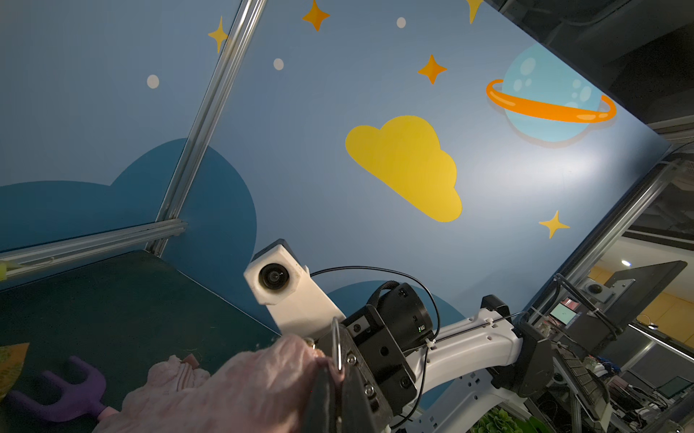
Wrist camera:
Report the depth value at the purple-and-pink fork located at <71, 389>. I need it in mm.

approx. 333 millimeters

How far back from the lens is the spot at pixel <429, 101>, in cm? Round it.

approx. 58 centimeters

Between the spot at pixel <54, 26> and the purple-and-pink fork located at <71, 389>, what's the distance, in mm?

approx. 441 millimeters

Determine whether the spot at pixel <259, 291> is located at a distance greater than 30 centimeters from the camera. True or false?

false

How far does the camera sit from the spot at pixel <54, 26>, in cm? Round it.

approx. 30 centimeters

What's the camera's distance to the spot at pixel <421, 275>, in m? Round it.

approx. 0.67 meters

